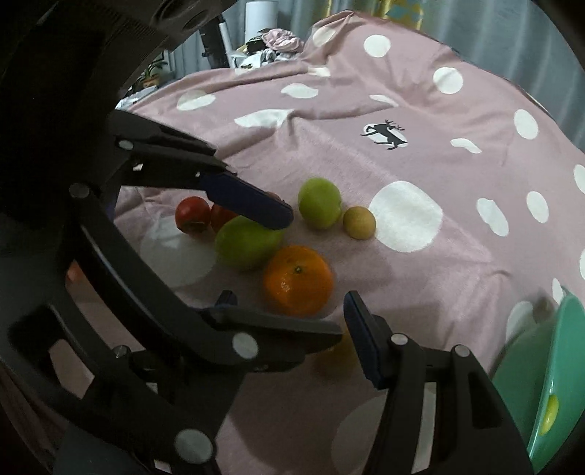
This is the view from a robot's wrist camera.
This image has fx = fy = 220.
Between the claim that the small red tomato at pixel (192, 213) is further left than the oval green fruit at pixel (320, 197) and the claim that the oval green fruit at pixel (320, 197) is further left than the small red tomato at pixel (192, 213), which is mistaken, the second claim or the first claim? the second claim
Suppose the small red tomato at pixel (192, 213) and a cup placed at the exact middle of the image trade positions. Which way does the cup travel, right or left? left
